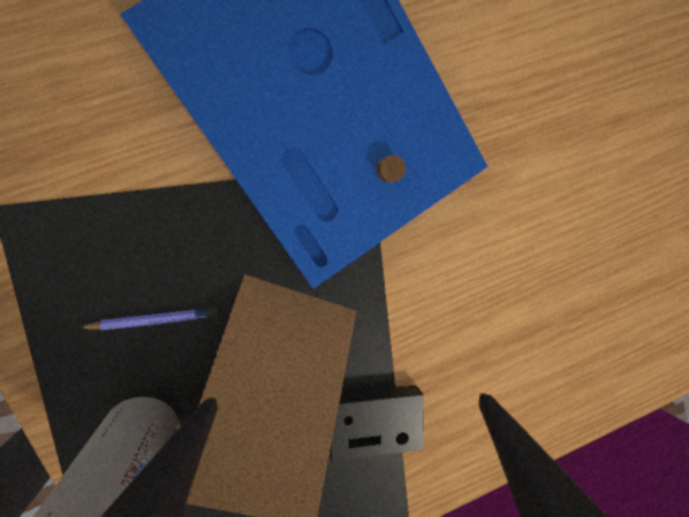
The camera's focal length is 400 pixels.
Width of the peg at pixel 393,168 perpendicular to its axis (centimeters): 2 cm
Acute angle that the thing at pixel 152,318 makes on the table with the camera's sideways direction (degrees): 4 deg
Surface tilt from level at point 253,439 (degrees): 32 deg
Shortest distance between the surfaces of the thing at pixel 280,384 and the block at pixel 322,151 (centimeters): 1 cm
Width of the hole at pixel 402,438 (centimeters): 1 cm
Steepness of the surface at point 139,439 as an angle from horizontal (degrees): 90 deg
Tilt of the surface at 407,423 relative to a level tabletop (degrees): 0 deg
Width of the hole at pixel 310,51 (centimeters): 3 cm
